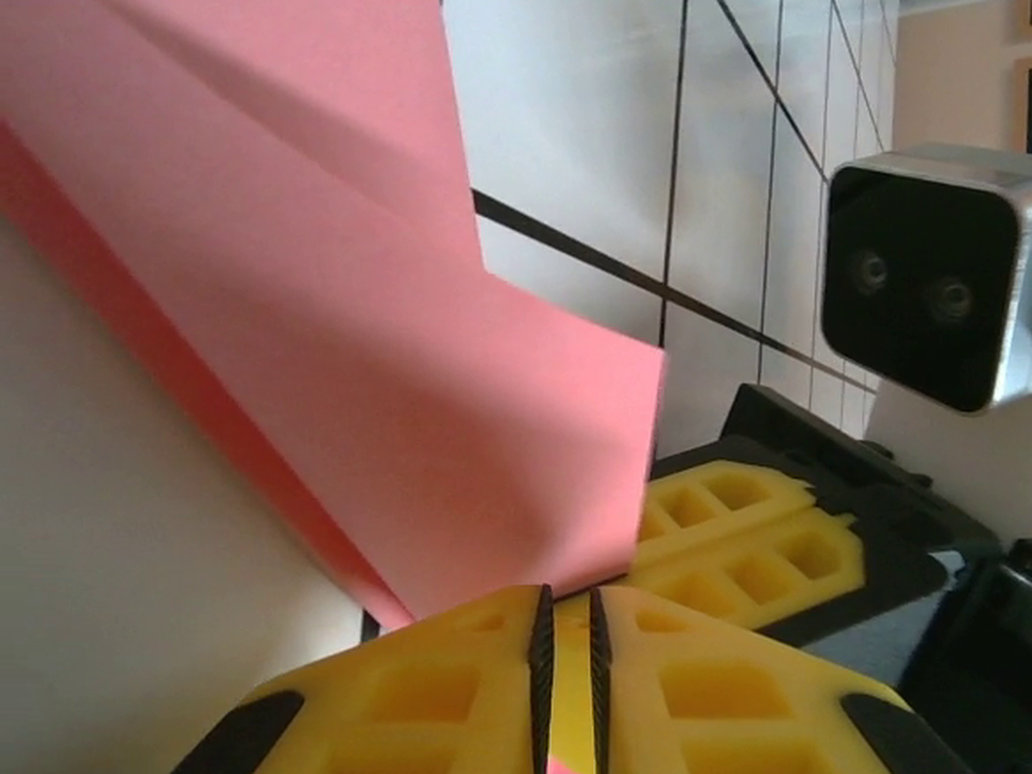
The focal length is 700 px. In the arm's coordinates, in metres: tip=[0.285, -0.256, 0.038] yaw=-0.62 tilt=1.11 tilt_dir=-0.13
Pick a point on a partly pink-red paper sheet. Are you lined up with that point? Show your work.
Partly pink-red paper sheet: pixel (437, 416)
Going straight down, the gripper lands at: (466, 594)
Offset right in the picture ~ -0.010 m
Offset up in the picture ~ 0.027 m
Picture right, in the arm's axes = (cos(yaw), sin(yaw)) = (cos(-0.62), sin(-0.62)) = (0.814, -0.581)
Picture up, in the arm's axes = (-sin(yaw), cos(yaw)) = (0.581, 0.814)
Move = offset right * picture right + offset up * picture up = -0.010 * (0.814, -0.581) + 0.027 * (0.581, 0.814) = (0.008, 0.028) m
Goal = tip + move = (0.285, -0.256) + (0.008, 0.028) = (0.293, -0.228) m
Distance to move = sqrt(0.008**2 + 0.028**2) = 0.029 m
Lined up (within 0.02 m)? 0.029 >= 0.02, so no
